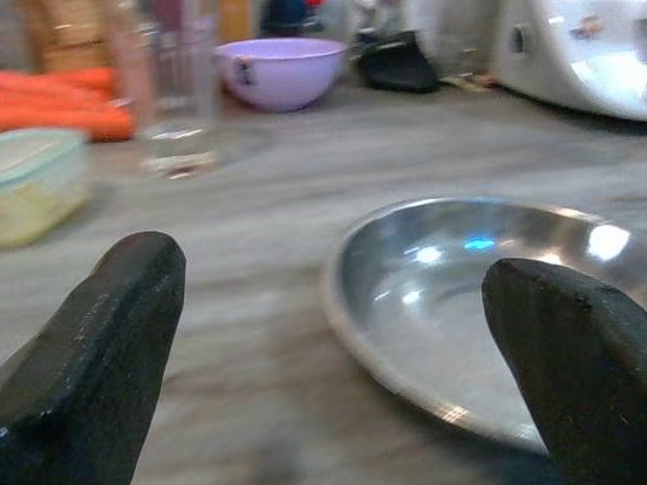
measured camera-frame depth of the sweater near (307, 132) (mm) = Not in this picture
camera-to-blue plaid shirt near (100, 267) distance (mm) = Not in frame
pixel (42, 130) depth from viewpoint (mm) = 309
